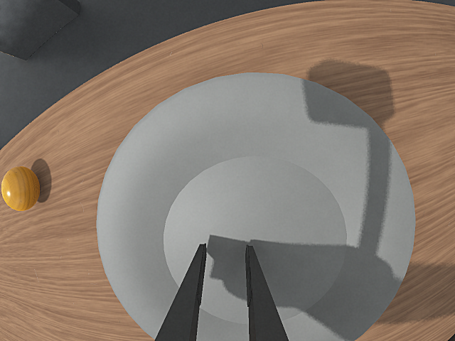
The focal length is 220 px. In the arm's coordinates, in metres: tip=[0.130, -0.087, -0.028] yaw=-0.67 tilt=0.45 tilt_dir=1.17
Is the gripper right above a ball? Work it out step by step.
Ball: at (20, 188)
Going straight down, the gripper lands at: (227, 247)
Gap right in the picture ≈ -0.179 m
Gap up in the picture ≈ 0.028 m
Picture right, in the arm's axes = (cos(yaw), sin(yaw)) = (cos(-0.67), sin(-0.67)) = (0.784, -0.621)
Picture up, in the arm's axes = (-sin(yaw), cos(yaw)) = (0.621, 0.784)
Move = gap right * picture right + gap up * picture up = -0.179 * (0.784, -0.621) + 0.028 * (0.621, 0.784) = (-0.123, 0.133) m
New position = tip + move = (0.130, -0.087) + (-0.123, 0.133) = (0.007, 0.046) m
Length of the move = sqrt((-0.123)^2 + 0.133^2) = 0.181 m
Lined up (within 0.02 m)? 0.181 >= 0.02, so no
